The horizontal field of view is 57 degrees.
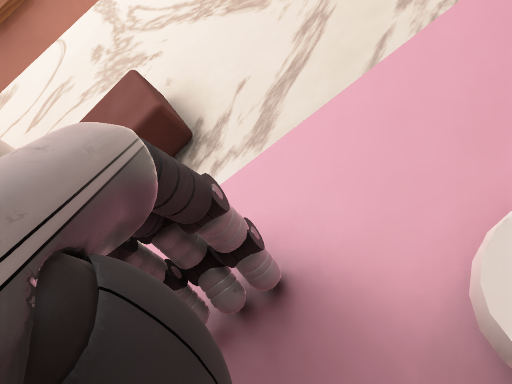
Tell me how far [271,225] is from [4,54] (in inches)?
124.26

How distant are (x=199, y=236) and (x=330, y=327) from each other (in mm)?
84

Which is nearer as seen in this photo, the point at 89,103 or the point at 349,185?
the point at 349,185

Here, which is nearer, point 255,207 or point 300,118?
point 255,207

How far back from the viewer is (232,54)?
0.47 meters

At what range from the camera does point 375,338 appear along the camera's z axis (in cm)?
22.2

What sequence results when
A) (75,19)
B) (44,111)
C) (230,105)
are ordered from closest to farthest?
1. (230,105)
2. (44,111)
3. (75,19)

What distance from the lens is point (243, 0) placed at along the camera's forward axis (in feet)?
1.70

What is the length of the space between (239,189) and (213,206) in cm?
10.9

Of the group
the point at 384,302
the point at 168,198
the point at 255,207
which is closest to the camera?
the point at 168,198

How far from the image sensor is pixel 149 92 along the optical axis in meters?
0.42

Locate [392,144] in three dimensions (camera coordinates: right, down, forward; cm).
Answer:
(8.0, -2.8, 27.5)

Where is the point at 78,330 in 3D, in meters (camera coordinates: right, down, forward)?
(-0.036, 0.028, 0.094)

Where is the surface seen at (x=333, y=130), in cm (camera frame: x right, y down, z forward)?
(5.1, -4.0, 30.8)

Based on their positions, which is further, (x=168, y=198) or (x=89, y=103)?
(x=89, y=103)

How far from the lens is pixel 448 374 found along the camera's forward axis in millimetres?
197

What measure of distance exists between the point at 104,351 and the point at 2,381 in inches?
0.76

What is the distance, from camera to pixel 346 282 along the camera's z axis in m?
0.25

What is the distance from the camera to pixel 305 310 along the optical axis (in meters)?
0.25

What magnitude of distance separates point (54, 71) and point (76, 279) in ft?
2.47

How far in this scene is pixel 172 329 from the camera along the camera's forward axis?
0.11m

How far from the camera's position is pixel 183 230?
0.744 ft

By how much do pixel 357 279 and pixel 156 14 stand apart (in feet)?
1.72
